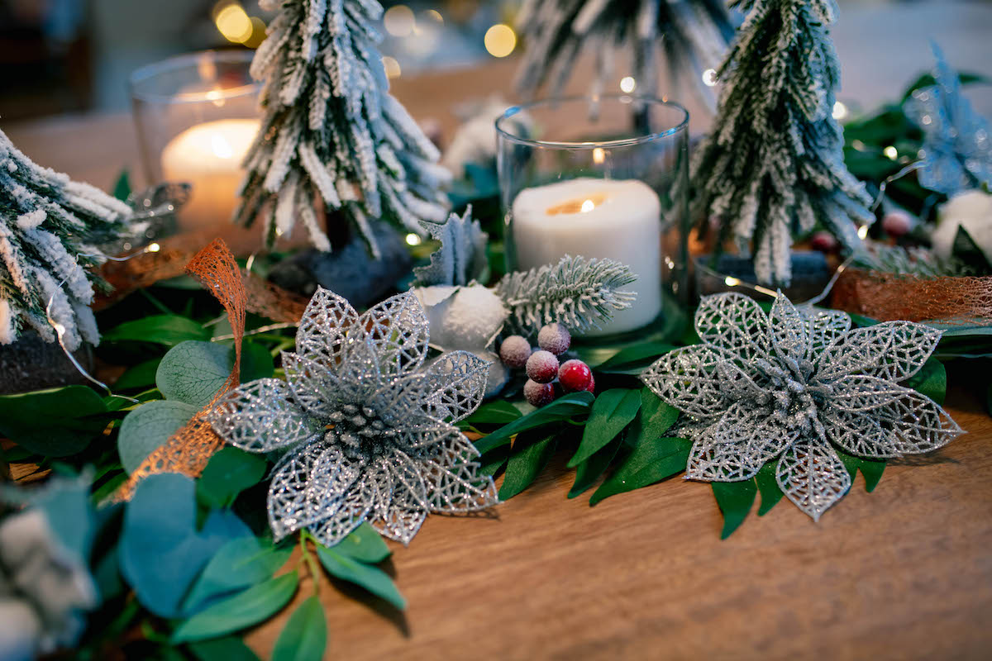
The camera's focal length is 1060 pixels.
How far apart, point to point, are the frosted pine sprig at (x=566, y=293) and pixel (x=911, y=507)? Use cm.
18.5 cm
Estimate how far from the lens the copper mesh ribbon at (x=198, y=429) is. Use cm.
48.1 cm
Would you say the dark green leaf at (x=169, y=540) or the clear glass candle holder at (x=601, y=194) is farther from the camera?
The clear glass candle holder
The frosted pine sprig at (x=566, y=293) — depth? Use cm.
52.1 cm
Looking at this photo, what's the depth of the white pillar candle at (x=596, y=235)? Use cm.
55.6 cm
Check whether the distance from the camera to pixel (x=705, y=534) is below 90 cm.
Yes
